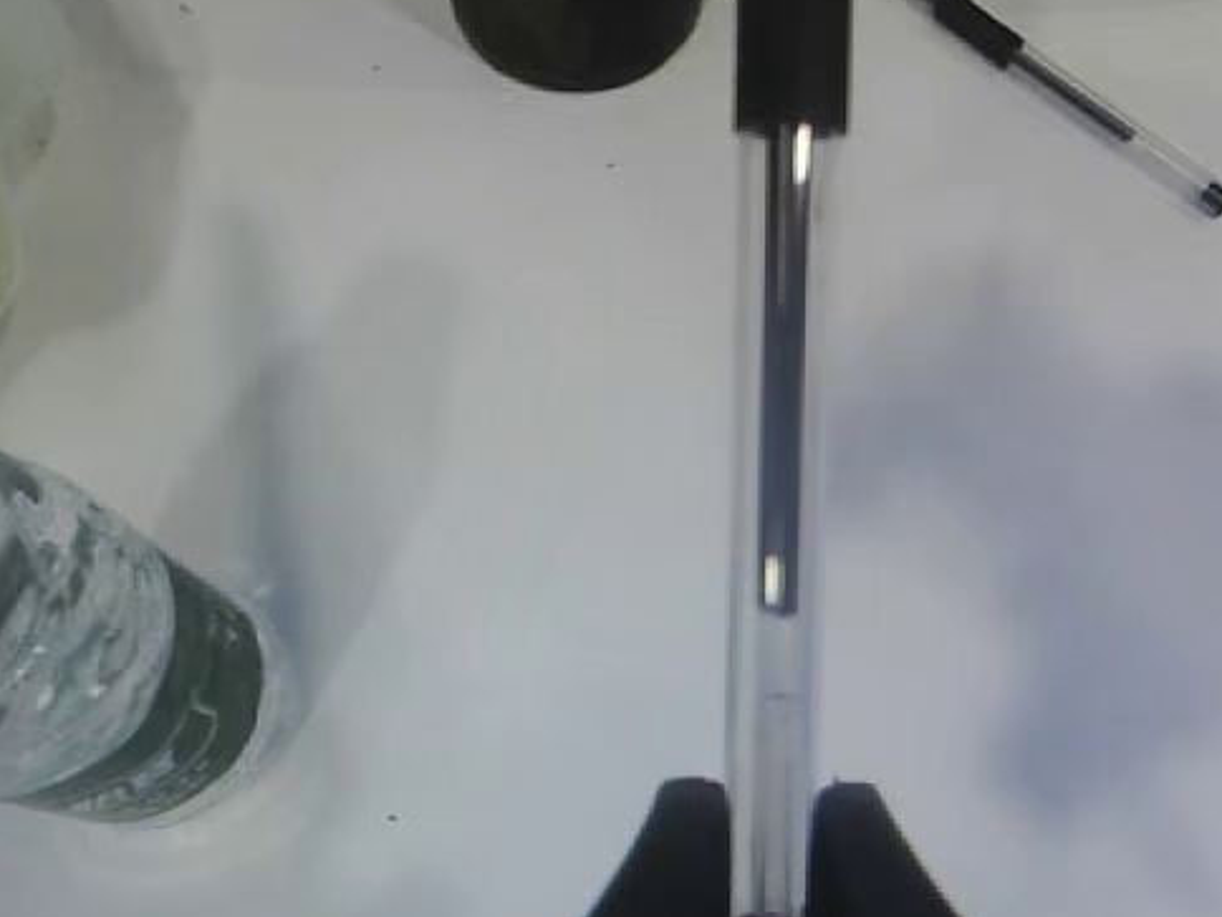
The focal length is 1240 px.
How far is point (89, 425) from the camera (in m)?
0.347
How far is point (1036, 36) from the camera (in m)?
0.405
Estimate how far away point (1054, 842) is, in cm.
32.5
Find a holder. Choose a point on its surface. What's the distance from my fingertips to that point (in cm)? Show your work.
Where the fingertips would meet: pixel (769, 874), depth ≈ 12.0 cm
Holder: pixel (574, 29), depth ≈ 36.6 cm
Forward = object depth - fingertip depth = 36.6 - 12.0 = 24.6 cm
Right of the fingertips ≈ -5.3 cm
Down from the fingertips ≈ -18.3 cm
Distance = √(forward² + right² + down²) = √(24.6² + (-5.3)² + (-18.3)²) = 31.1 cm
